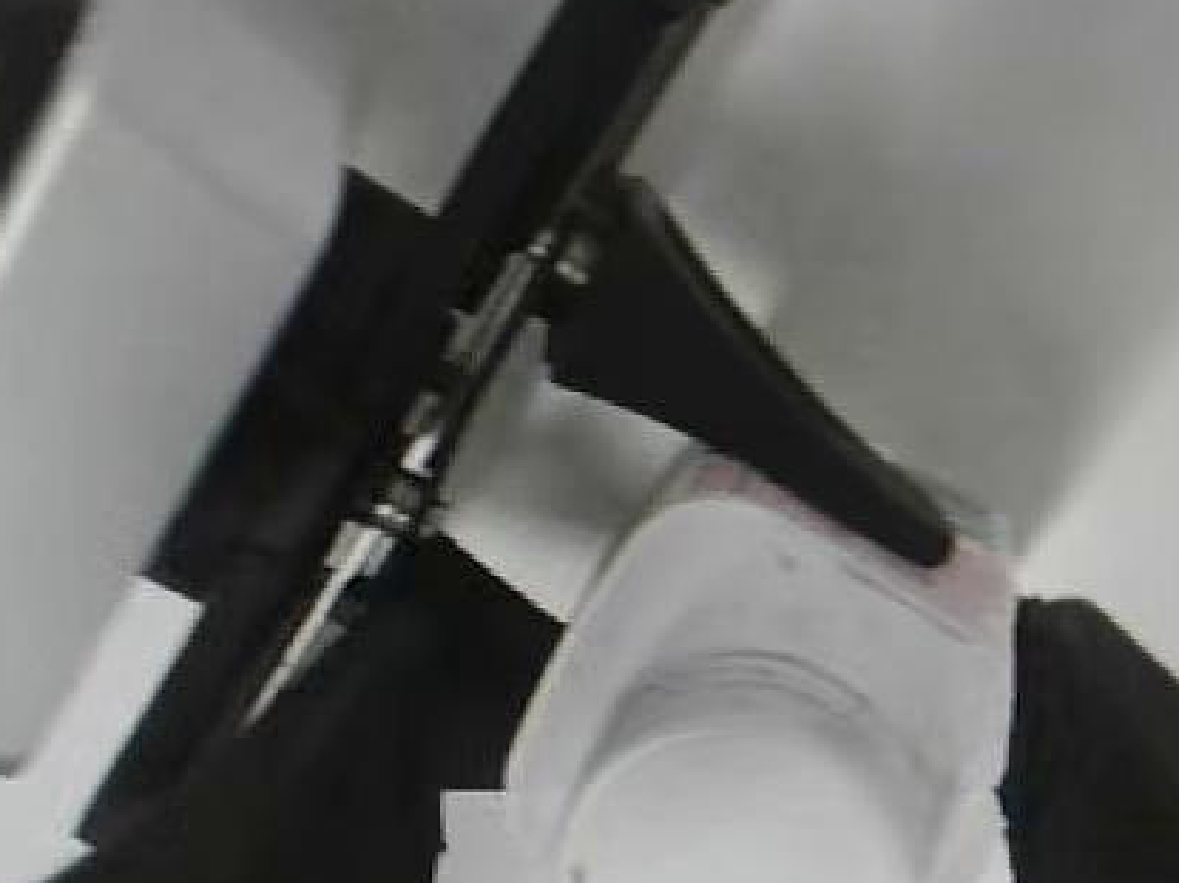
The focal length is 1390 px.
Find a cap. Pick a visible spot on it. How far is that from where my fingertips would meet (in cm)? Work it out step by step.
Where the fingertips would meet: pixel (726, 705), depth ≈ 12.1 cm
Cap: pixel (751, 875), depth ≈ 14.3 cm
Forward = object depth - fingertip depth = 14.3 - 12.1 = 2.2 cm
Right of the fingertips ≈ 0.2 cm
Down from the fingertips ≈ 2.2 cm
Straight-line distance = sqrt(forward^2 + right^2 + down^2) = sqrt(2.2^2 + 0.2^2 + 2.2^2) = 3.1 cm
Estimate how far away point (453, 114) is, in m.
0.27
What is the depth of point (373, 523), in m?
0.18
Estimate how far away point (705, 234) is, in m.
0.26
